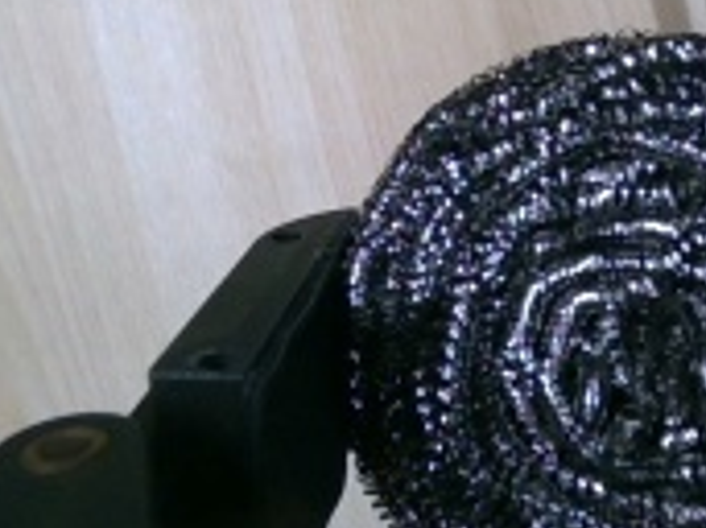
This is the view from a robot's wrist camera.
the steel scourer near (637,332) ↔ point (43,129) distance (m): 0.162
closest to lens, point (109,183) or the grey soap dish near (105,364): no grey soap dish in view
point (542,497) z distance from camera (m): 0.068
